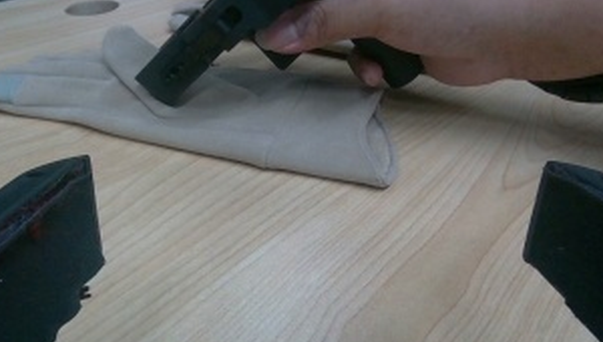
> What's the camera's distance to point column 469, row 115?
It's 259 mm away.
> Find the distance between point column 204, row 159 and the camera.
Estimated at 218 mm.
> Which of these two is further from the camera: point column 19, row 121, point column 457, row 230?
I'd go with point column 19, row 121.
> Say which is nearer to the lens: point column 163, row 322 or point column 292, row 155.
point column 163, row 322
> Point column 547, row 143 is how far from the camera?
About 239 mm.
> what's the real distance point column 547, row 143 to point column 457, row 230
That's roughly 93 mm.
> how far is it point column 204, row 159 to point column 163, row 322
Approximately 93 mm.
